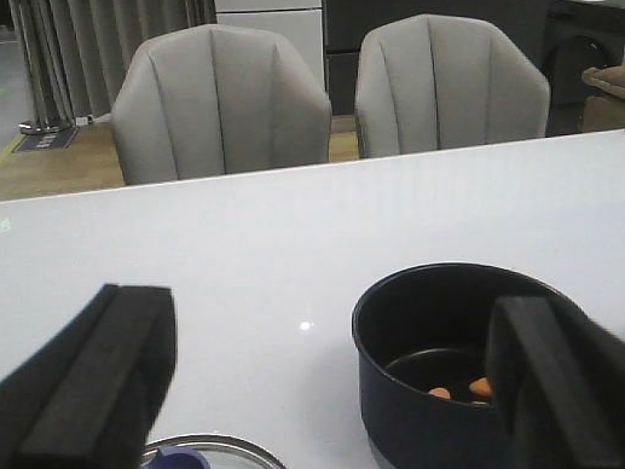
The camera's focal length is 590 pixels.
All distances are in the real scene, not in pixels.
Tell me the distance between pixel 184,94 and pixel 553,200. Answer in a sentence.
Measured point to point, pixel 184,94 and pixel 553,200 are 34.6 inches apart.
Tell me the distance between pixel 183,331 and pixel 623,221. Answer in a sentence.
Measured point to point, pixel 183,331 and pixel 623,221 are 21.9 inches apart.
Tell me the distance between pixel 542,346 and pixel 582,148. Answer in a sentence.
Measured point to point, pixel 542,346 and pixel 582,148 are 39.7 inches apart.
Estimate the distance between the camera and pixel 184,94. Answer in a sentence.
From where the picture was taken, pixel 184,94 is about 53.7 inches away.
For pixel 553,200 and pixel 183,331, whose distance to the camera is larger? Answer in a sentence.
When pixel 553,200 and pixel 183,331 are compared by camera distance, the farther is pixel 553,200.
